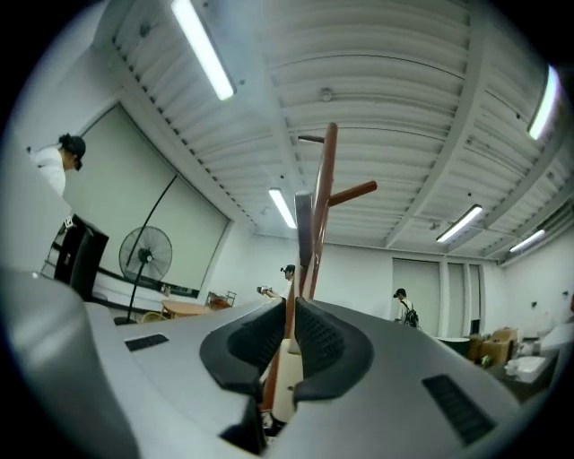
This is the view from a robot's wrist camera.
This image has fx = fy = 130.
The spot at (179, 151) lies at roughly 102.7in from the camera.
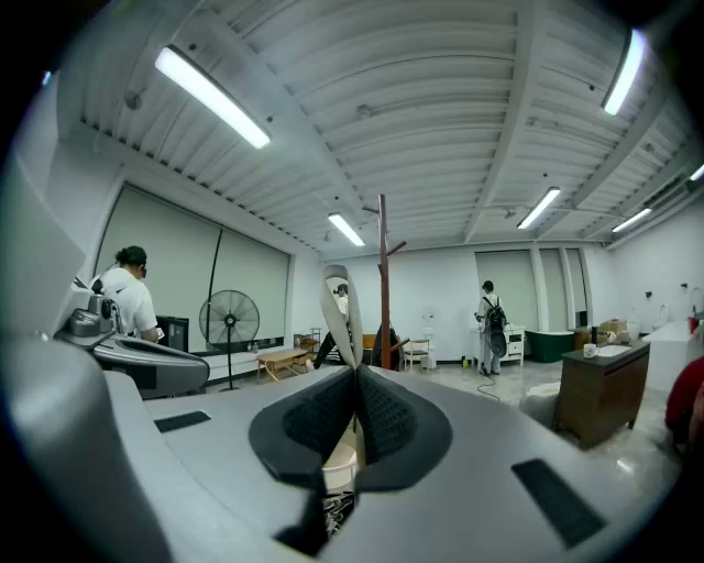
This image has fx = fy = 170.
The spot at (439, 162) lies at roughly 93.9in from the camera.
